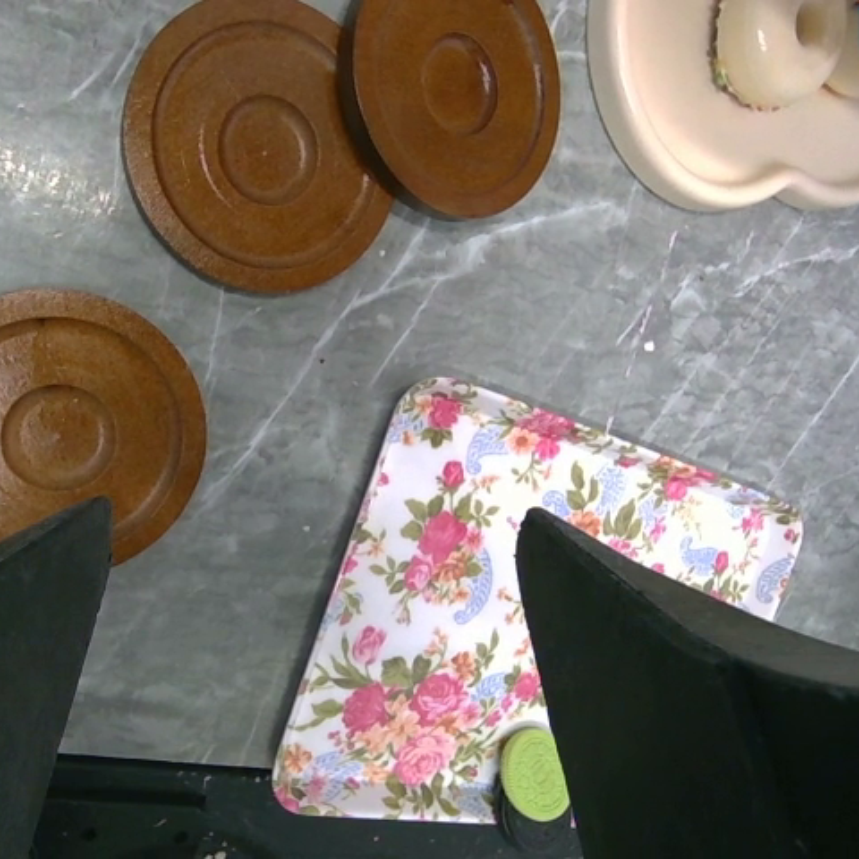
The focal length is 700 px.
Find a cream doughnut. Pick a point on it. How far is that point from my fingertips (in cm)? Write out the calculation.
Where the fingertips would meet: pixel (311, 517), depth: about 14.9 cm
Cream doughnut: pixel (777, 45), depth: about 32.8 cm
Ahead = object depth - fingertip depth = 32.8 - 14.9 = 17.9 cm
Right of the fingertips: about 21.4 cm
Down from the fingertips: about -20.2 cm
Total distance = sqrt(ahead^2 + right^2 + down^2) = sqrt(17.9^2 + 21.4^2 + (-20.2)^2) = 34.4 cm
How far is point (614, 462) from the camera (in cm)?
37.3
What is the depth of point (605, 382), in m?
0.366
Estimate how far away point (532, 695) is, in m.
0.381
